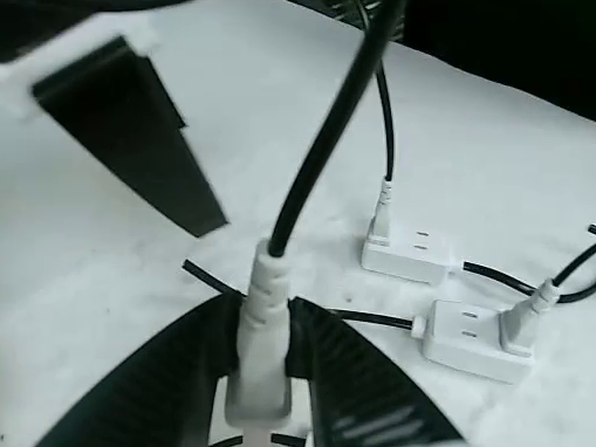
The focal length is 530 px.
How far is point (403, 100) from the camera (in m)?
0.474
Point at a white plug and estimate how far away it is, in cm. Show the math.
Pixel: (259, 391)
Edge pixels: (237, 332), (289, 337)
Size in the image = √((289 − 237)² + (337 − 332)²) = 52 px
Physical size ≈ 1.2 cm
Distance from the camera = focal length × physical size / size in the image = 530 × 1.2 / 52 = 12.2 cm
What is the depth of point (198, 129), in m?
0.441
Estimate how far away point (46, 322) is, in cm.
28.5
